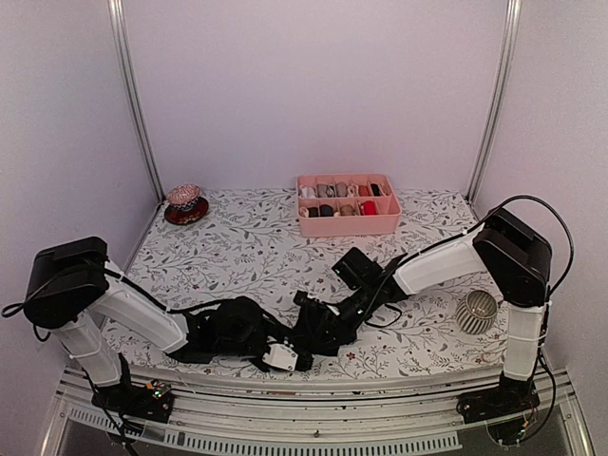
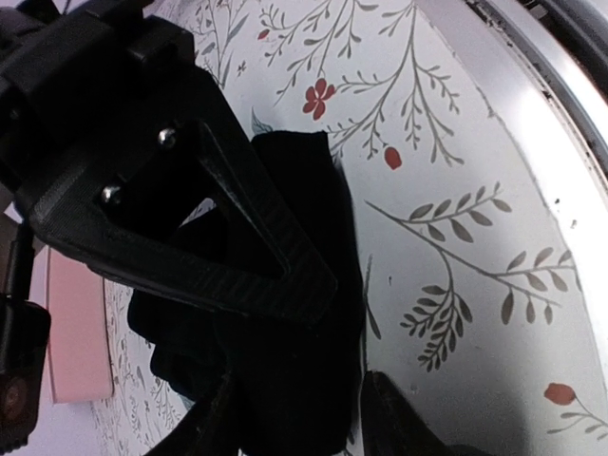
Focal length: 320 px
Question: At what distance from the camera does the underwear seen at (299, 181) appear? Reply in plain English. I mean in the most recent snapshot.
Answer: It's roughly 103 mm from the lens.

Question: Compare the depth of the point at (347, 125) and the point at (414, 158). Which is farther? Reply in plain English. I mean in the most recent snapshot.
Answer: That's the point at (347, 125).

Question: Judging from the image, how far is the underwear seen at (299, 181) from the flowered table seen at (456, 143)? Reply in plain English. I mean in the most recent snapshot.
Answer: About 51 mm apart.

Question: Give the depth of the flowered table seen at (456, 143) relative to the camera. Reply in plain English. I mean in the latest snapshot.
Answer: Around 87 mm.

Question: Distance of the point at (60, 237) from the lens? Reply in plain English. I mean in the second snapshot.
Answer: The point at (60, 237) sits about 63 mm away.

